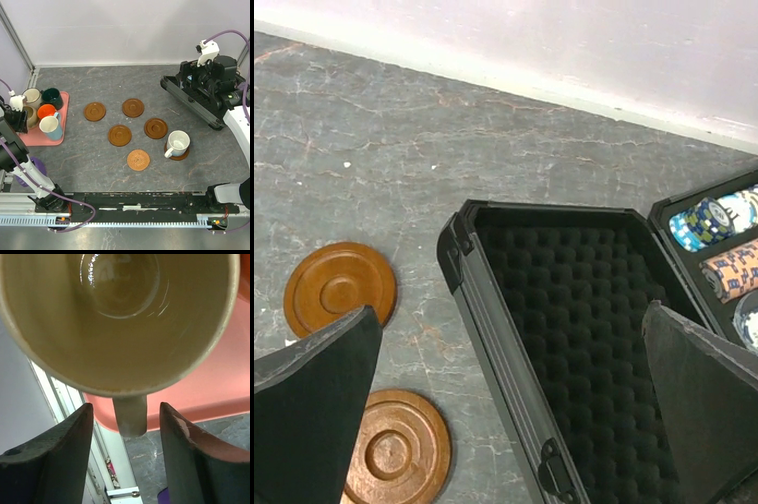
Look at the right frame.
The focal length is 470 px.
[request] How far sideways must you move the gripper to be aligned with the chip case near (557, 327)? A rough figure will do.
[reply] Right by 30 mm
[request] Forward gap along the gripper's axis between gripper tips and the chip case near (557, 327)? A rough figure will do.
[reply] 87 mm
